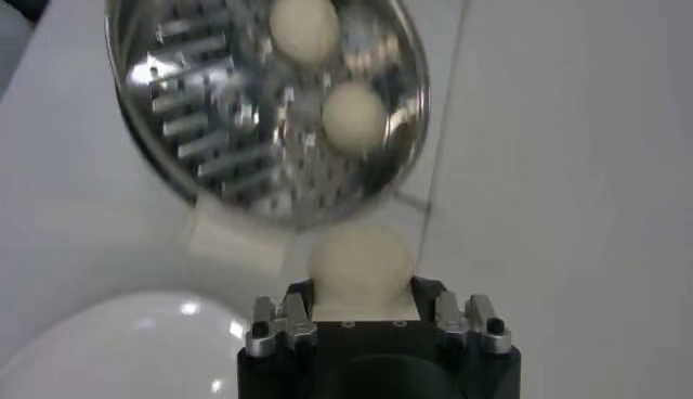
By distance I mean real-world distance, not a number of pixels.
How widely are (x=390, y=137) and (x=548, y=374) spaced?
1.052ft

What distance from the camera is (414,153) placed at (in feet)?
1.236

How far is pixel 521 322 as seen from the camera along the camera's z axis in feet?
1.461

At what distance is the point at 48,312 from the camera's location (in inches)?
15.35

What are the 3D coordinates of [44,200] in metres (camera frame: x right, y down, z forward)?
(-0.344, -0.007, 0.399)

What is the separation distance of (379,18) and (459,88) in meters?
0.348

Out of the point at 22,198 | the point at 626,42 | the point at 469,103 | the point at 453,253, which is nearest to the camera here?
the point at 22,198

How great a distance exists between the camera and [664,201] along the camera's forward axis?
1.176 feet

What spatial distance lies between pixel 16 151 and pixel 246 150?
0.879ft

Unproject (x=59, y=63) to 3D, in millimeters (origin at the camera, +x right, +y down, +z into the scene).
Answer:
(-345, -169, 419)

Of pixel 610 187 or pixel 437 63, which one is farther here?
pixel 437 63

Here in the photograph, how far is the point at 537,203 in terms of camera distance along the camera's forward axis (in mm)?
481

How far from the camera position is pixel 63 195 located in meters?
0.408

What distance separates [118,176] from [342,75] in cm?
29.9

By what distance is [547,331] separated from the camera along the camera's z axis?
0.414m

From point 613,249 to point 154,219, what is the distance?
1.764ft

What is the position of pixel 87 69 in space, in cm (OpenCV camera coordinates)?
(-32.1, -16.6, 43.2)

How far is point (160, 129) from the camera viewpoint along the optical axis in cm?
32.3

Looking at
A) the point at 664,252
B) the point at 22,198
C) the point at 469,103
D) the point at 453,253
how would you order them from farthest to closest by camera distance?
the point at 469,103, the point at 453,253, the point at 22,198, the point at 664,252

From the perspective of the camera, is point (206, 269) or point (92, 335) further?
point (206, 269)

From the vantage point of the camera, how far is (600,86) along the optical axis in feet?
1.485

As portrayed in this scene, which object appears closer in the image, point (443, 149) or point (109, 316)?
point (109, 316)

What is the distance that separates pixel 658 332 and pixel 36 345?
0.613m
